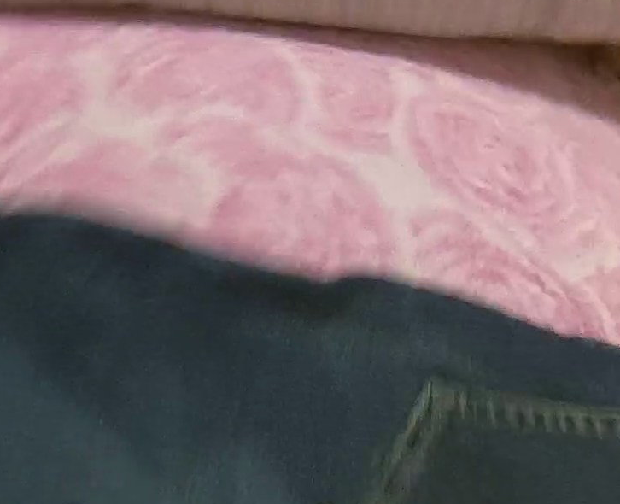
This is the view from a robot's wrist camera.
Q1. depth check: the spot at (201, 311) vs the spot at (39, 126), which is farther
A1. the spot at (39, 126)

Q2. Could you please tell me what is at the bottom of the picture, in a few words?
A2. A dark denim garment

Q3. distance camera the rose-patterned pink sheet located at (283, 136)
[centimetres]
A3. 36.9 cm

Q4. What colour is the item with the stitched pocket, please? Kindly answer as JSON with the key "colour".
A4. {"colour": "dark blue"}

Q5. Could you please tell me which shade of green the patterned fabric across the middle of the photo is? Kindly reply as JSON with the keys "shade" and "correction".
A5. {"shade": null, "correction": "The patterned fabric is not green; it is pink and whitish."}

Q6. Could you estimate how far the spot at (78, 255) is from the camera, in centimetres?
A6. 27.6 cm

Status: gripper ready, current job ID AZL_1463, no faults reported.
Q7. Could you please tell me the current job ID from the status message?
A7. AZL_1463

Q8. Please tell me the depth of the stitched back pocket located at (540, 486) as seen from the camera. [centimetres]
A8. 25.9 cm

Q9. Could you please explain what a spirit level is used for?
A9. A spirit level is used to check whether a surface is perfectly horizontal or vertical.

